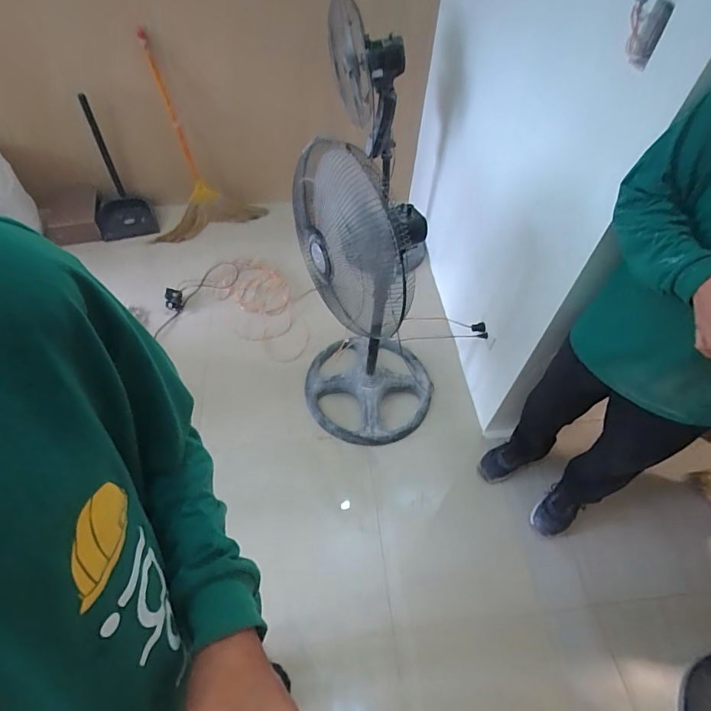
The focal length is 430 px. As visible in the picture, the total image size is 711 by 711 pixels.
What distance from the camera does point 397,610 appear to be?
132.9cm

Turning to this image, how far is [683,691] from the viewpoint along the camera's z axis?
120.5cm

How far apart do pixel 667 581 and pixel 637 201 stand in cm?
131.5

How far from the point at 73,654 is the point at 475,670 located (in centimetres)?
128.9

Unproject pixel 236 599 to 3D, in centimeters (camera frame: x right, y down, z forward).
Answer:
(-9.7, 19.9, 35.5)

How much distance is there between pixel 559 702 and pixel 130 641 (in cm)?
128.8

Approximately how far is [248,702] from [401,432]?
1.333 m

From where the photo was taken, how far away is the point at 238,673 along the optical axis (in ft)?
1.027

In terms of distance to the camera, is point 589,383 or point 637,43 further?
point 589,383

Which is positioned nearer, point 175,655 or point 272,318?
point 175,655

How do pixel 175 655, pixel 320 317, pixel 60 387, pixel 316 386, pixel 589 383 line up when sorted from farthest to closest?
pixel 320 317, pixel 316 386, pixel 589 383, pixel 175 655, pixel 60 387

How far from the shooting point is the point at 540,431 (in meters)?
1.310

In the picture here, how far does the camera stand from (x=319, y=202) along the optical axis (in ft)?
3.469

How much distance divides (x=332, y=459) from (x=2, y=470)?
1.448 metres

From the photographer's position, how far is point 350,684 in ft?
3.914

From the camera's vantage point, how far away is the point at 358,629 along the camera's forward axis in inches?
50.95

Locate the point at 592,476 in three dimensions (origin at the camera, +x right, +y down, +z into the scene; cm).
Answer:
(69.9, 35.8, 128.4)

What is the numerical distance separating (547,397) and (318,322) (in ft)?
3.298

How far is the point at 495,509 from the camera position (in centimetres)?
145.8

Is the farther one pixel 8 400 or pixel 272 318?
pixel 272 318

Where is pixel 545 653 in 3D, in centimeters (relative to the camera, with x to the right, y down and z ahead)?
(51.8, 81.2, 118.5)

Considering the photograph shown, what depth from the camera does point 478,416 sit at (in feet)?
5.288

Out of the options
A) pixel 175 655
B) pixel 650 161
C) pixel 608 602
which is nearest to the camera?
pixel 175 655
